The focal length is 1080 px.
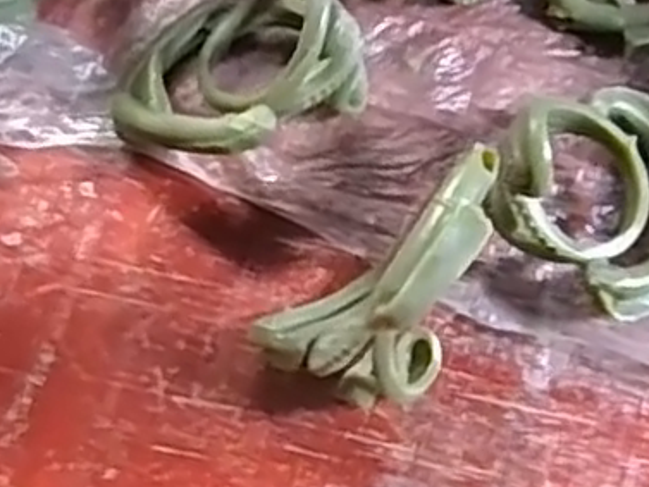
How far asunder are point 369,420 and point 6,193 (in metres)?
0.065

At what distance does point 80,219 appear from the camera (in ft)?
0.539

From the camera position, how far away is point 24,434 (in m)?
0.154

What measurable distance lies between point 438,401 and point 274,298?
0.028 m

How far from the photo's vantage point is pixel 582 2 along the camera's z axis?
0.174 meters

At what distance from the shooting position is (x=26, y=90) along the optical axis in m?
0.166

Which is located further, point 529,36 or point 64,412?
point 529,36

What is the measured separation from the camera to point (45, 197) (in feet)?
0.541

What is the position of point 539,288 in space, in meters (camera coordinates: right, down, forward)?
(0.032, 0.007, 0.165)

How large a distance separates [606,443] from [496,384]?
18mm

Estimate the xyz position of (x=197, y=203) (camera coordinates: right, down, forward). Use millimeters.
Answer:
(-20, -6, 166)

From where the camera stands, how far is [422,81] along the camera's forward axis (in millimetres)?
174

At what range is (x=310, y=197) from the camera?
16.8cm

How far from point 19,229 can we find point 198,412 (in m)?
0.039

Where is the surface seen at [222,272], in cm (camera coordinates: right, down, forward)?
(-1.5, 0.4, 16.3)

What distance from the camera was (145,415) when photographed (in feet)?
0.512

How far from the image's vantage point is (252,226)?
0.166 meters
